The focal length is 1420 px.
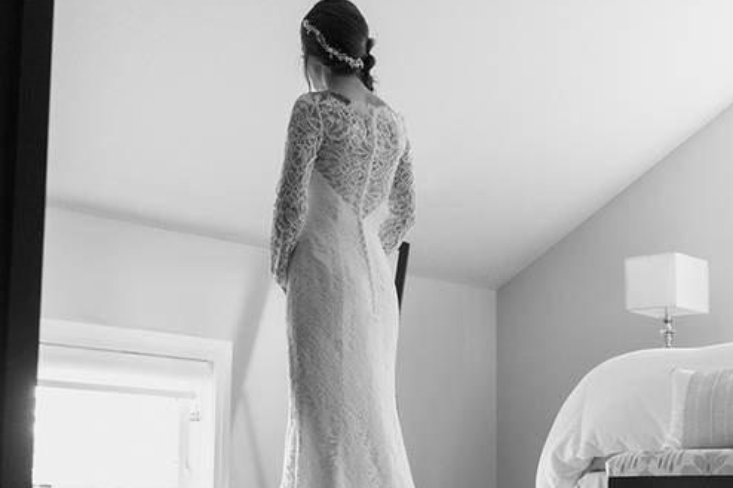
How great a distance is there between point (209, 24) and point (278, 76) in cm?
47

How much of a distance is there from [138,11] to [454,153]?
6.58ft

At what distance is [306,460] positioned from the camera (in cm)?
320

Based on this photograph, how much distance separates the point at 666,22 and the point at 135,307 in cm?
267

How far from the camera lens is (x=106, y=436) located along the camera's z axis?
5841 millimetres

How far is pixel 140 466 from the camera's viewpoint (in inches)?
235

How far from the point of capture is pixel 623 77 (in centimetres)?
659

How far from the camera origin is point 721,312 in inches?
277

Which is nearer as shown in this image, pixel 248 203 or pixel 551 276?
pixel 248 203

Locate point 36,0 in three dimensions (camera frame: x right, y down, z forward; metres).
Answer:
(-0.41, -0.30, 1.74)

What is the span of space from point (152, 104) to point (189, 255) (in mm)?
985

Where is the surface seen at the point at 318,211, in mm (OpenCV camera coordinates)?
(-115, -77, 3362)

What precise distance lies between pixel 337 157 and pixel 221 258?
305 centimetres

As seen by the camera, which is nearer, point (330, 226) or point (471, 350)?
point (330, 226)

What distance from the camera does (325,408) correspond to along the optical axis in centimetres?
321

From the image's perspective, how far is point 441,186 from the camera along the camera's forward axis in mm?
6689

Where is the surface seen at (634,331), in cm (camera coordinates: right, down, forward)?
(136, 44, 721)

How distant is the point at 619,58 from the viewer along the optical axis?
21.2 ft

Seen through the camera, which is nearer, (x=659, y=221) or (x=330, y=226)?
(x=330, y=226)

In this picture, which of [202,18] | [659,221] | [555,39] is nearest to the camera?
[202,18]

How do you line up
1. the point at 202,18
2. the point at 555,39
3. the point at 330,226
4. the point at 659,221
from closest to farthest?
1. the point at 330,226
2. the point at 202,18
3. the point at 555,39
4. the point at 659,221

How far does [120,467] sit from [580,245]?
2.86m

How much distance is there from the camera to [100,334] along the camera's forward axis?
5.69m
